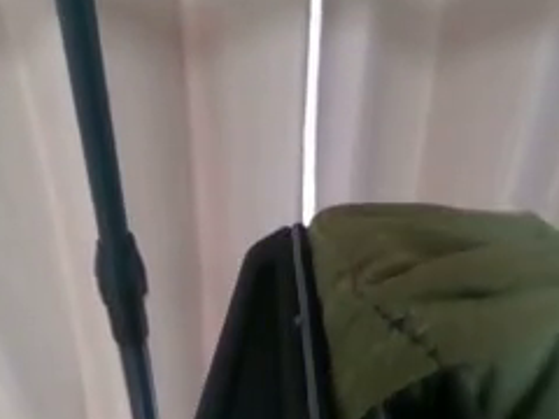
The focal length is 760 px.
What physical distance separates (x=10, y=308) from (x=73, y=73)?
581mm

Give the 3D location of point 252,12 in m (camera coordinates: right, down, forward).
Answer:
(-0.023, -0.164, 0.666)

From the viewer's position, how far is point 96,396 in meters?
1.03

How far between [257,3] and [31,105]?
0.23 meters

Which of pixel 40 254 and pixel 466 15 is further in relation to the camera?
pixel 40 254

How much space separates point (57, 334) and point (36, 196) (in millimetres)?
226

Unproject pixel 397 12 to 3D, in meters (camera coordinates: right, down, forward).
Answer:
(0.098, -0.163, 0.666)

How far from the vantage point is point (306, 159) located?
2.447 feet

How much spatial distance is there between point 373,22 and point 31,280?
0.49m

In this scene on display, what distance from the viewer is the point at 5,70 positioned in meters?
0.70

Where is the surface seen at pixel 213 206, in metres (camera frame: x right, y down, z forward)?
(-0.073, -0.002, 0.842)

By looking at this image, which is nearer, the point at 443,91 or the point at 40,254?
the point at 443,91

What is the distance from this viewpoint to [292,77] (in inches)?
27.29

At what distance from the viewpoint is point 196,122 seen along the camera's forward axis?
78.3 cm

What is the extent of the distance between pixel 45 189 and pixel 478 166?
1.428 ft

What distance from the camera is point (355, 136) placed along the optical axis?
730 mm

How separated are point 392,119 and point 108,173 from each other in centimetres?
35.9

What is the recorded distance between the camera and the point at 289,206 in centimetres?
79.2

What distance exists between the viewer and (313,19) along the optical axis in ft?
2.15

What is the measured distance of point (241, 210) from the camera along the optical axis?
817 millimetres
